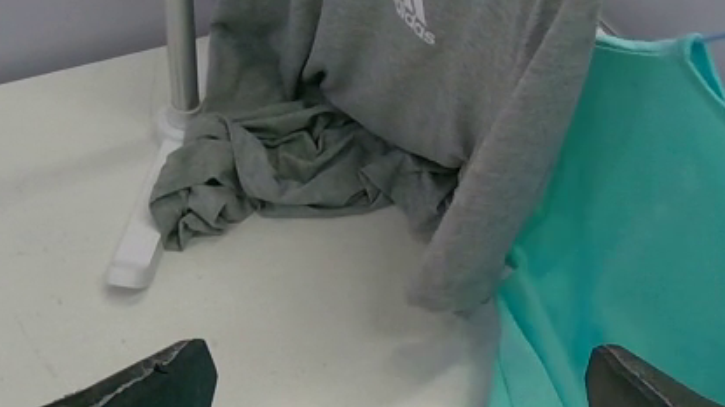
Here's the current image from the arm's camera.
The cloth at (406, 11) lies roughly 361 mm from the fingertips.
